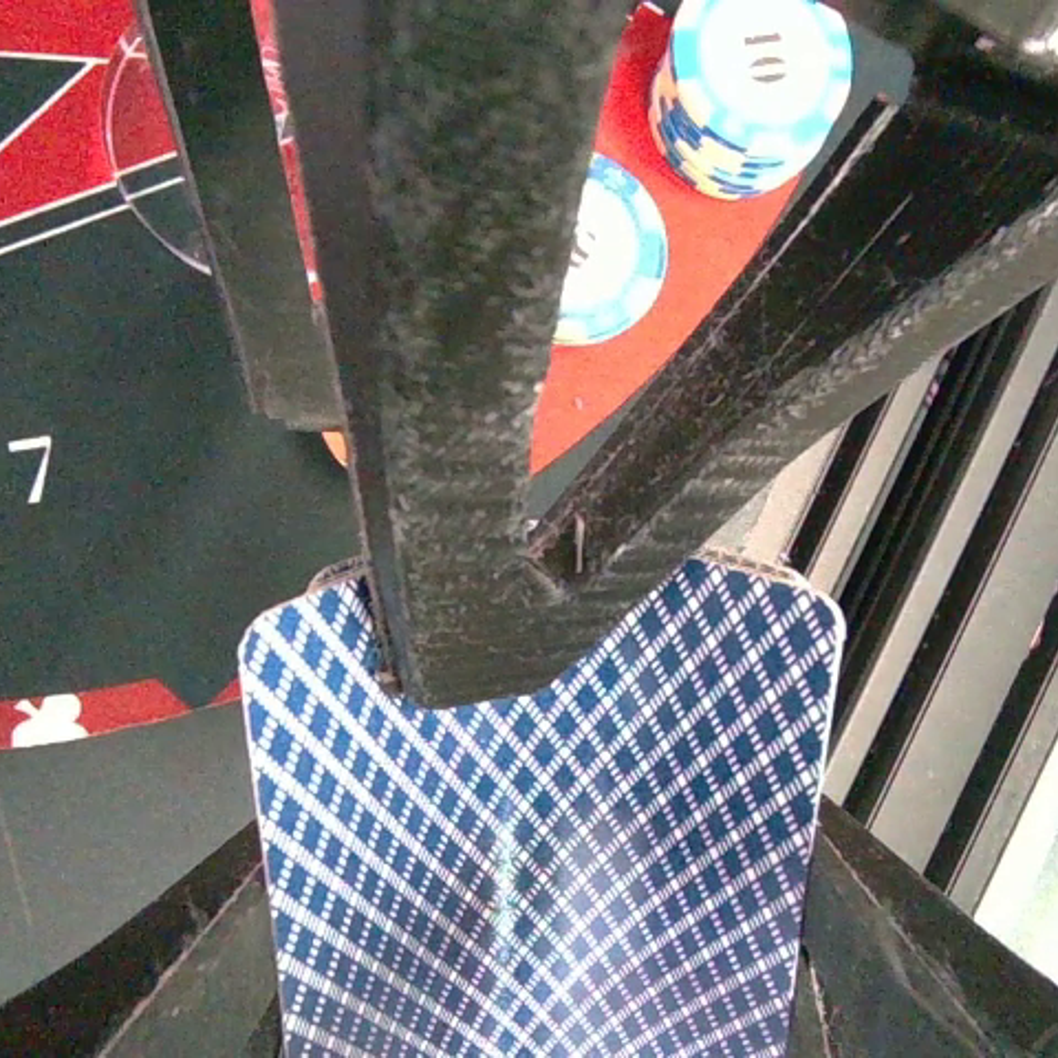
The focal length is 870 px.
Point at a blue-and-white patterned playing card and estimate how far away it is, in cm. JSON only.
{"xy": [563, 869], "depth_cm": 8.4}
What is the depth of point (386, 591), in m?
0.066
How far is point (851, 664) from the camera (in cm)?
22.1
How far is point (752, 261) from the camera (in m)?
0.066
